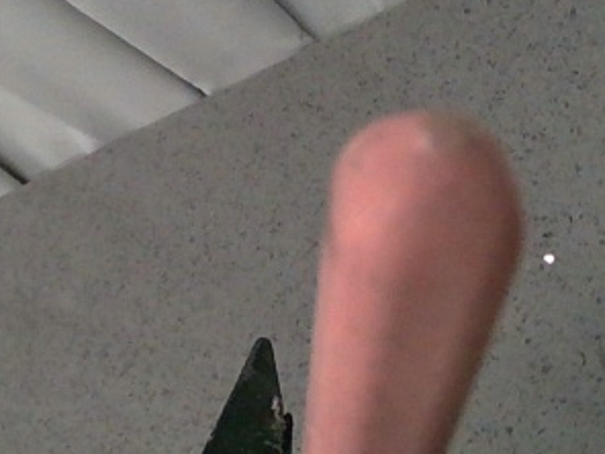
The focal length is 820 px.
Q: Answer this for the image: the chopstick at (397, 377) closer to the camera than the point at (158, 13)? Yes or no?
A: yes
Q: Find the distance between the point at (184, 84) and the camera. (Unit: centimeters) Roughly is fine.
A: 49 centimeters
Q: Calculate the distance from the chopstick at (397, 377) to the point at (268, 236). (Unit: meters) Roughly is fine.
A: 0.37 meters
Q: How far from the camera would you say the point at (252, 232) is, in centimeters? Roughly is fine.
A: 42 centimeters
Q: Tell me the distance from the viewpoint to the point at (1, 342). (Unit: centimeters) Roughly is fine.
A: 51 centimeters
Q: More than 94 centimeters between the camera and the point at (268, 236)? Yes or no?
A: no
